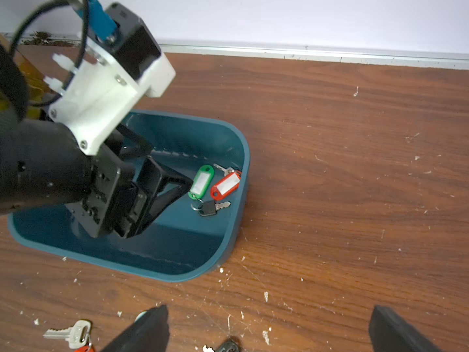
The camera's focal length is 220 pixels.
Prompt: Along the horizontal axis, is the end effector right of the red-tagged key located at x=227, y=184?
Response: yep

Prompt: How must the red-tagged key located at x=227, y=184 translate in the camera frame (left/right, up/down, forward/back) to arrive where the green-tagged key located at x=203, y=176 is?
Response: left by 3.4 centimeters, up by 1.1 centimeters and forward by 1.1 centimeters

